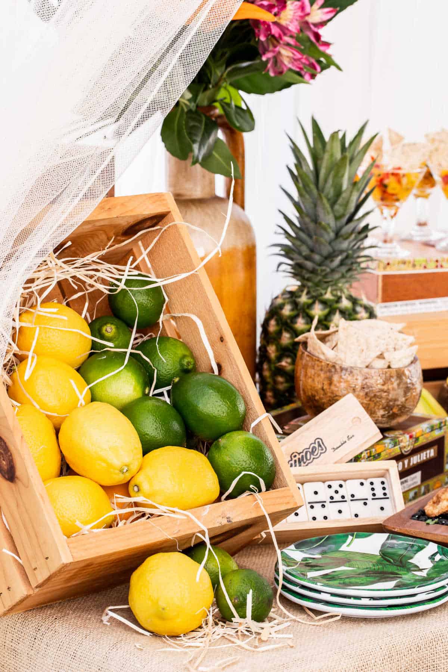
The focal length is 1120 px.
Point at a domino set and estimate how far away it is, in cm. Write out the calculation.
Location: (342, 499)
Endpoints: (266, 535), (399, 480)
Span in pixels = sqrt((399 - 266)^2 + (535 - 480)^2) = 144 px
Real span: about 13.8 cm
Distance from the camera = focal length * real span / span in pixels = 1120 * 13.8 / 144 = 107.3 cm
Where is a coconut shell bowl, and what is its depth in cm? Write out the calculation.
Location: (361, 383)
Endpoints: (295, 378), (418, 396)
Span in pixels = sqrt((418 - 295)^2 + (396 - 378)^2) = 124 px
Real span: about 13.4 cm
Distance from the camera = focal length * real span / span in pixels = 1120 * 13.4 / 124 = 121.0 cm
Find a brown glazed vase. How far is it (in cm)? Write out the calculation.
Location: (233, 246)
Endpoints: (189, 162), (253, 376)
Span in pixels = sqrt((253 - 189)^2 + (376 - 162)^2) = 223 px
Real span: about 26.1 cm
Distance from the camera = focal length * real span / span in pixels = 1120 * 26.1 / 223 = 131.1 cm
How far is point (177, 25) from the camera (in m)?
0.878
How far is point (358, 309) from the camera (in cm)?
140.5
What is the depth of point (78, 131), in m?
0.879
